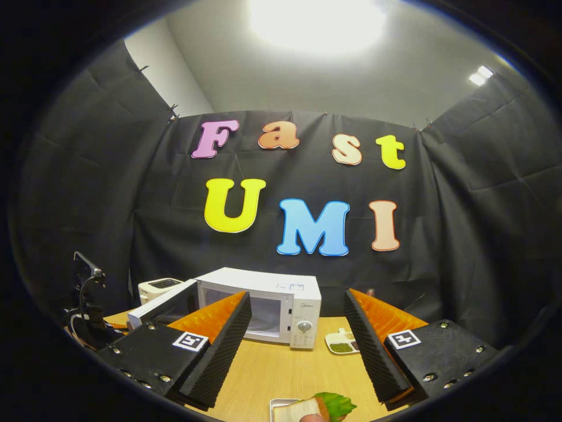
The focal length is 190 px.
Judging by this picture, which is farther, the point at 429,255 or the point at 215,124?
the point at 215,124

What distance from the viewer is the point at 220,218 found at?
901 mm

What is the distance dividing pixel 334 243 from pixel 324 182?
35.4 cm

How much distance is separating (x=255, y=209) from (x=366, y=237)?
0.570 meters

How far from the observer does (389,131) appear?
39.35 inches

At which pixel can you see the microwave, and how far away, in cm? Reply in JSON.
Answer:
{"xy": [270, 308], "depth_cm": 55.1}

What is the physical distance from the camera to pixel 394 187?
90.3 centimetres

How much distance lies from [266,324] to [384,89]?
250.3cm

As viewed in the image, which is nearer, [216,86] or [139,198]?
[139,198]

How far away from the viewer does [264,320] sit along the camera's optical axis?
540 mm

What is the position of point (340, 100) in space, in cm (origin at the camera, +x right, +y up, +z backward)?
(71.3, 159.2, -190.1)

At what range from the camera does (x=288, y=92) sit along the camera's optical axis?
1.972 metres

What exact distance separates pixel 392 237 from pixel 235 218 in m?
0.809

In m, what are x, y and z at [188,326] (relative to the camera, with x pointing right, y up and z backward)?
(-0.059, -0.079, -0.084)

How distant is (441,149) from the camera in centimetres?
74.7

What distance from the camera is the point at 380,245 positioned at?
83.4cm

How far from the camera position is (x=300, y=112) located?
3.500ft

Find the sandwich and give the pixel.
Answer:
[314,408]

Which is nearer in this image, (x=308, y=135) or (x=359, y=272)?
(x=359, y=272)
